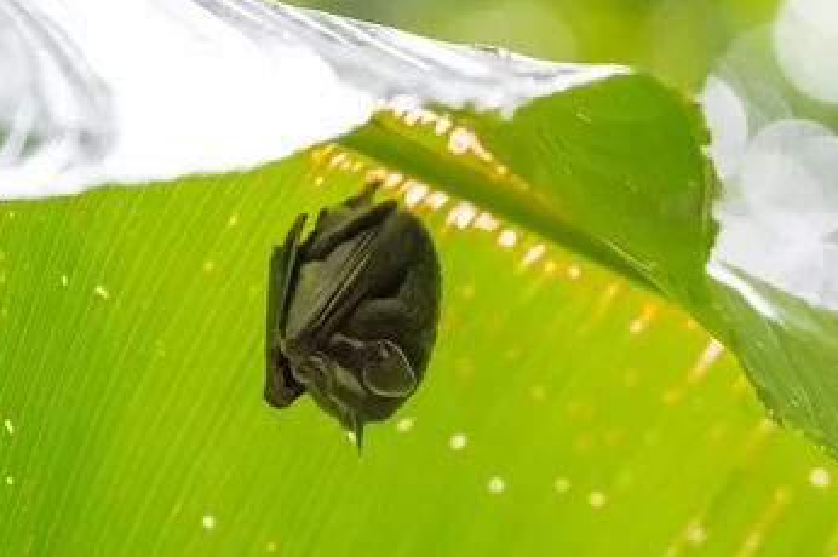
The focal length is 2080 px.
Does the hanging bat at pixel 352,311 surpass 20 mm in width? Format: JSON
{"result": true}
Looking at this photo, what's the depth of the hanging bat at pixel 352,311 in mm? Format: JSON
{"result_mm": 456}
